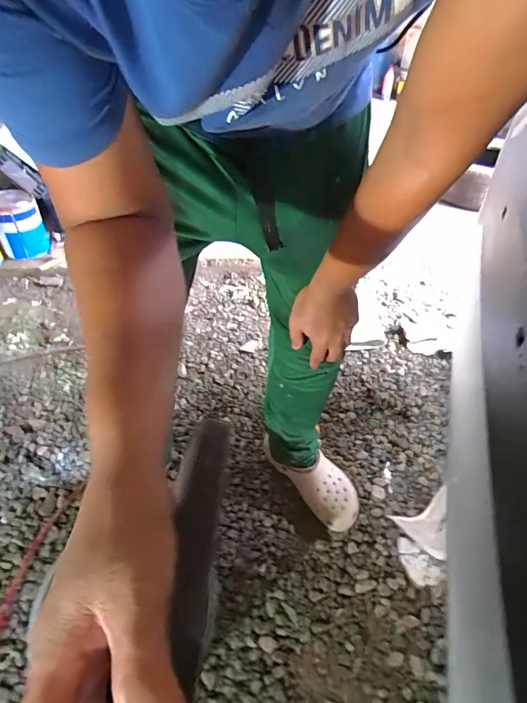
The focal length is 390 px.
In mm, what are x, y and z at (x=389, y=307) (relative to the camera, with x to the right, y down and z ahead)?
(483, -169, 1512)

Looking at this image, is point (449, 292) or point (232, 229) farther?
point (449, 292)

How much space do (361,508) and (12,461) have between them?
86.1 centimetres

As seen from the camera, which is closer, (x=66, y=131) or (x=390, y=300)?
(x=66, y=131)

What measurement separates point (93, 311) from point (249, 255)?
1343mm

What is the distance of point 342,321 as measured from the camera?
586 mm

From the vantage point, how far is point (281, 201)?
54.6cm

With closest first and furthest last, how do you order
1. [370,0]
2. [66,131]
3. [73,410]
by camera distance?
1. [370,0]
2. [66,131]
3. [73,410]

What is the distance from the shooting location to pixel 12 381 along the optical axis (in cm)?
114.8

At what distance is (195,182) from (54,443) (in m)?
0.801

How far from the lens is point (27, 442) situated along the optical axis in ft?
3.259

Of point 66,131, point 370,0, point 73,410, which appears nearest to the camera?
point 370,0

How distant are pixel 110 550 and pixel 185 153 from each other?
48.1 cm

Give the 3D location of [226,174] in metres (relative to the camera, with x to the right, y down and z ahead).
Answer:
(-0.050, -0.243, 0.530)

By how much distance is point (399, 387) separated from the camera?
47.95 inches

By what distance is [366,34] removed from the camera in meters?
0.247

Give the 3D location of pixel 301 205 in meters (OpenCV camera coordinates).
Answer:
(0.053, -0.205, 0.547)

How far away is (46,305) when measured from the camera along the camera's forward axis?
1.391 meters

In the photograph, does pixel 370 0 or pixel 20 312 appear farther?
pixel 20 312

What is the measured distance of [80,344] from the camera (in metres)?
1.277

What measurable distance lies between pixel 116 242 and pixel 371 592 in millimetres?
843

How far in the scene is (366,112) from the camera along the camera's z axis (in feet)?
1.764

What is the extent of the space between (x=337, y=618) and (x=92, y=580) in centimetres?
77.1
